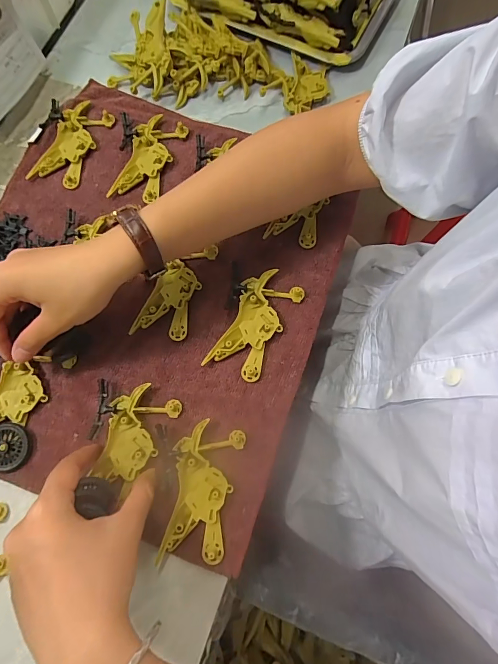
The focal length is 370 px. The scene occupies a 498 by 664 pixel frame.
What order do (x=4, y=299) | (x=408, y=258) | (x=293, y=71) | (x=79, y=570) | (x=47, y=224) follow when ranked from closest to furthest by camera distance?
(x=79, y=570) < (x=4, y=299) < (x=47, y=224) < (x=293, y=71) < (x=408, y=258)

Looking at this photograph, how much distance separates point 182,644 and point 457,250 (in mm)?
343

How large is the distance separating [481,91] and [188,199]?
0.19m

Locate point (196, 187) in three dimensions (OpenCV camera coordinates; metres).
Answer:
(-0.039, -0.106, 0.266)

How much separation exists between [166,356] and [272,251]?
0.14m

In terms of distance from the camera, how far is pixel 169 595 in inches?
11.11

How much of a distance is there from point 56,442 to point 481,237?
0.35m

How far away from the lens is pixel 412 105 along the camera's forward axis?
23.4 cm

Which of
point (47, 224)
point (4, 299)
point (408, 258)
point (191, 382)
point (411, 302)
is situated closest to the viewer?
point (4, 299)

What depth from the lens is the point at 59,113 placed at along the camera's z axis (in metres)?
0.38

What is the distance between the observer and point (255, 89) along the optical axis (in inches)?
16.28

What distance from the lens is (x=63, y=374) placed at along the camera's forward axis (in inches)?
12.37

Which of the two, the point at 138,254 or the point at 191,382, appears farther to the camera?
the point at 191,382

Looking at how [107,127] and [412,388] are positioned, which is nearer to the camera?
[412,388]

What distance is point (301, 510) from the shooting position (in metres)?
0.43

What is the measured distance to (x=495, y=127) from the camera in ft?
0.68

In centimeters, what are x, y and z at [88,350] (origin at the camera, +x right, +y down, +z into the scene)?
(-14.2, 1.6, 32.1)

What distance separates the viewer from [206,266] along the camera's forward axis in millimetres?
345

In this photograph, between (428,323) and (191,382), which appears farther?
(191,382)

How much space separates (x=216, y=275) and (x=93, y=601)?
9.90 inches

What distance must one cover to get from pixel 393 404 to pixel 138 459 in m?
0.21

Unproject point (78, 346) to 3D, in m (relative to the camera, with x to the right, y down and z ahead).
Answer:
(-0.151, 0.013, 0.321)

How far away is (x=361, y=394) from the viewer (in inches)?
14.18
